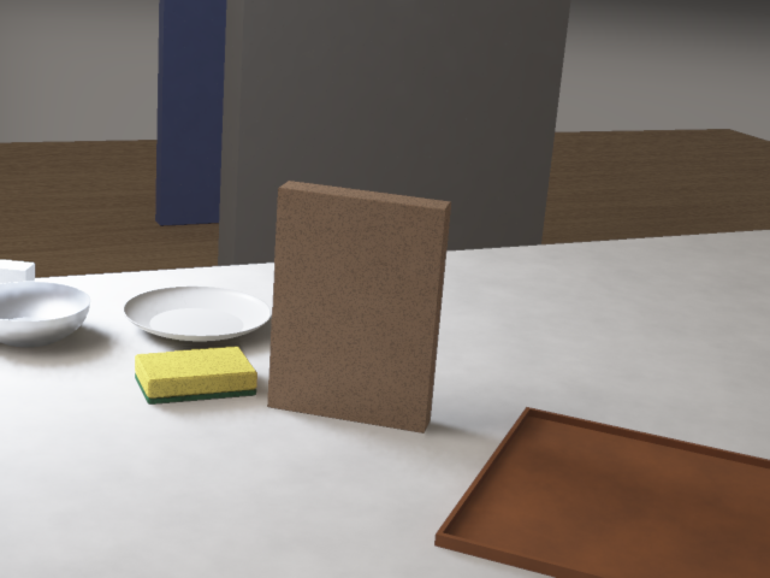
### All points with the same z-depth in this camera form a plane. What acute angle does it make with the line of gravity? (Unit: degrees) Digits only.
18

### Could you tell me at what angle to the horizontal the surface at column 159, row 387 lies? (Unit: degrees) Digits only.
88

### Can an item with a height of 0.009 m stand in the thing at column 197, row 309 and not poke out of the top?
Yes

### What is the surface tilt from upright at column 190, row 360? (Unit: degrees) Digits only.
90

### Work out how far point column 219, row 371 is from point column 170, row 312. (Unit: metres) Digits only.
0.223

